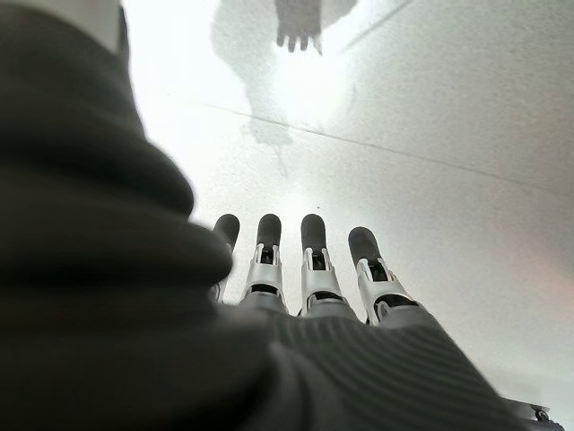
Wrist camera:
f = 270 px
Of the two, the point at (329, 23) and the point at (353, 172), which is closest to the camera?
point at (329, 23)

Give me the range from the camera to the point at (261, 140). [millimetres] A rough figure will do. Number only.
609

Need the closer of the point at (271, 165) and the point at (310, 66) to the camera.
point at (310, 66)

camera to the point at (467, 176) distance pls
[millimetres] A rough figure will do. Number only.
599

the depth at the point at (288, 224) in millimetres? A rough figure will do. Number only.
721

